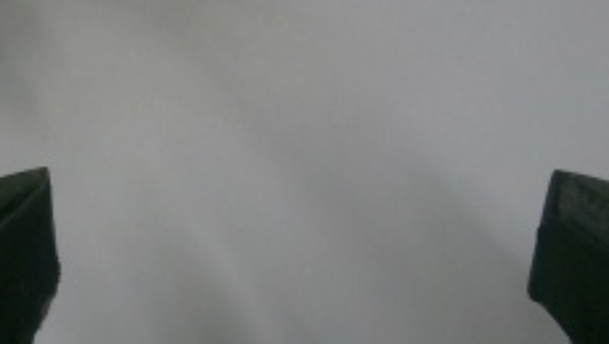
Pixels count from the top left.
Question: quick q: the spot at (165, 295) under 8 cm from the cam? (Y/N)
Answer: N

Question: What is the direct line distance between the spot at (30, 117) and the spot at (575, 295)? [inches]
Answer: 7.0 in

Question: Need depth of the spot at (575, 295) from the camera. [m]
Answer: 0.088 m

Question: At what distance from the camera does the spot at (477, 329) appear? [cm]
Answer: 15.9 cm

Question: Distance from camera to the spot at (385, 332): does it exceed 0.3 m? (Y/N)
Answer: N

